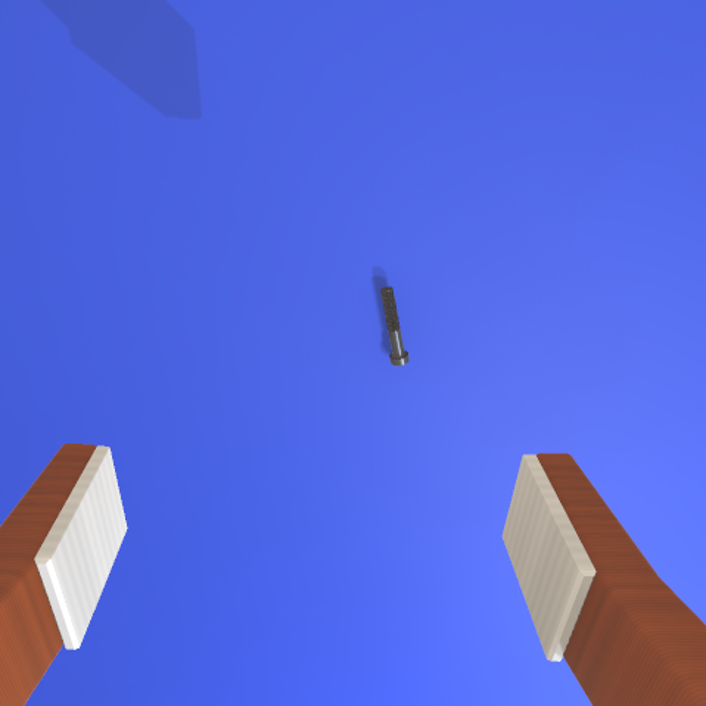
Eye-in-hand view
The distance separating the bolt from the fingertips is 8.9 cm.
You point straight at point (317, 509) after moving 0.1 cm to the right and 9.4 cm down.
To be in line with point (529, 700), the fingertips should slide 10.8 cm to the right.
Seen from the hand camera, aiming at point (529, 700) calls for a shift down.
